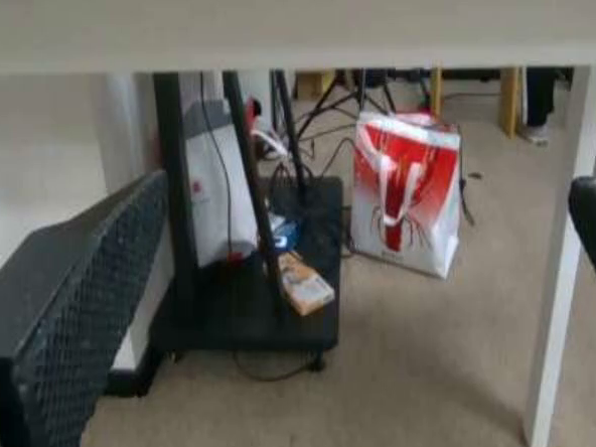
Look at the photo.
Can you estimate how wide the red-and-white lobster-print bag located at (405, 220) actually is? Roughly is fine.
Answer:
The red-and-white lobster-print bag located at (405, 220) is roughly 1 foot across.
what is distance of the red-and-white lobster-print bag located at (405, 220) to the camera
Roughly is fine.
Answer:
The z-distance from the camera to the red-and-white lobster-print bag located at (405, 220) is 4 feet.
